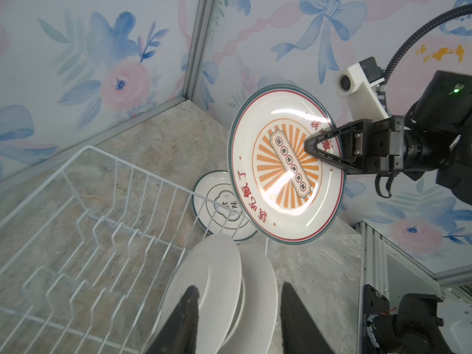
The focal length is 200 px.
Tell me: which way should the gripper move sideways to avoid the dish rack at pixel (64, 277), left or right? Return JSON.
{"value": "right"}

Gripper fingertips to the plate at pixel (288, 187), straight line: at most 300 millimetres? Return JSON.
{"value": true}

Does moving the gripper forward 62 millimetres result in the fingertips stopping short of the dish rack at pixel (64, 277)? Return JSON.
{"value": true}

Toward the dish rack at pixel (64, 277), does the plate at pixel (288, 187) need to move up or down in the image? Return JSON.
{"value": "down"}

